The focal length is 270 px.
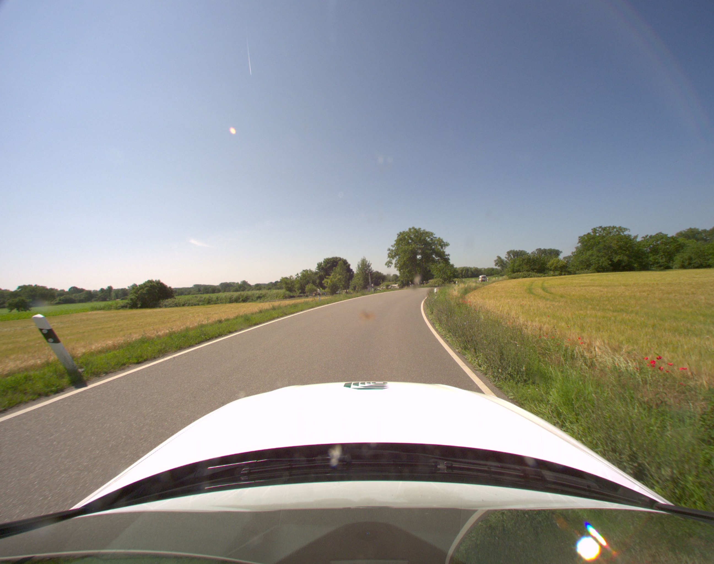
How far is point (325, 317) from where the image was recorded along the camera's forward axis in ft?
37.0

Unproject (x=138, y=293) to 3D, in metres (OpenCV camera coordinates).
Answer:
(-53.66, 3.18, 64.13)

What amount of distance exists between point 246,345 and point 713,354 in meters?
9.91

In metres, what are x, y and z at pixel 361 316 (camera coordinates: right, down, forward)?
(-0.01, 1.54, 11.63)

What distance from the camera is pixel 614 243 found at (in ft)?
231

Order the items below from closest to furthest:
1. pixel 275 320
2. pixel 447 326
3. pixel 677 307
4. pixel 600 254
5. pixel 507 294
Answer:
1. pixel 447 326
2. pixel 275 320
3. pixel 677 307
4. pixel 507 294
5. pixel 600 254

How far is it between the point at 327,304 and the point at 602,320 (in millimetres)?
13019

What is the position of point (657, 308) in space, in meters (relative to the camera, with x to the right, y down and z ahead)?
(13.90, 1.28, 12.55)

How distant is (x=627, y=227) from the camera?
71.5 m

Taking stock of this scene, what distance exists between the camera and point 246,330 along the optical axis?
27.4 feet

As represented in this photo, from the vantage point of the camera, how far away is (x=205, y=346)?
6.31 meters

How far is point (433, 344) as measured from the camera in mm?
6434

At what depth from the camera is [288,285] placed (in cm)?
7369

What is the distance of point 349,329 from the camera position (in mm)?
8573

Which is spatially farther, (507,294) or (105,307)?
(105,307)

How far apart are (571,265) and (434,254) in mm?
55332

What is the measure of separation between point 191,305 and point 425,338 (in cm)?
7185

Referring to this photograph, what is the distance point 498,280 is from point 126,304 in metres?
87.2

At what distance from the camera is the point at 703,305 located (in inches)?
482

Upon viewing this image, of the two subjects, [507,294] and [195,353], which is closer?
[195,353]

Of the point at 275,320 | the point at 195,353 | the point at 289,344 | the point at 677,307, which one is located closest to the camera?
the point at 195,353

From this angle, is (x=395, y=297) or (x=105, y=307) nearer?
(x=395, y=297)

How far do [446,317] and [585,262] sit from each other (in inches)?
3513
